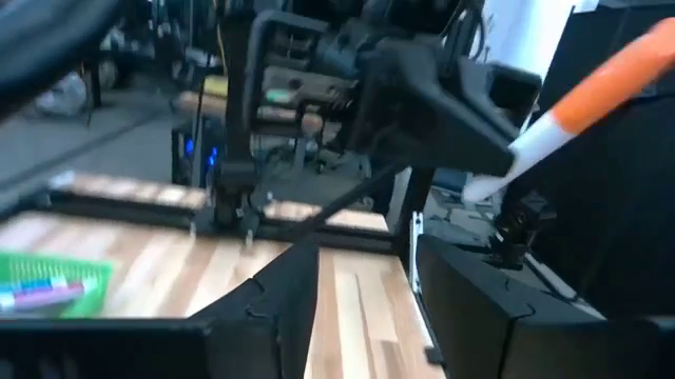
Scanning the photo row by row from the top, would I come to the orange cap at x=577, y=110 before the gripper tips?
yes
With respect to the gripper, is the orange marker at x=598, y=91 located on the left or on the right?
right
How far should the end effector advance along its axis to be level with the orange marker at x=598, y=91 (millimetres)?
18mm
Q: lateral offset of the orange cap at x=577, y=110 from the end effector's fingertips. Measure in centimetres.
right 6.9cm
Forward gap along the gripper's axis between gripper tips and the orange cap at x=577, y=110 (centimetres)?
1.9cm
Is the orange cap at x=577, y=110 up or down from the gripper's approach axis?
up
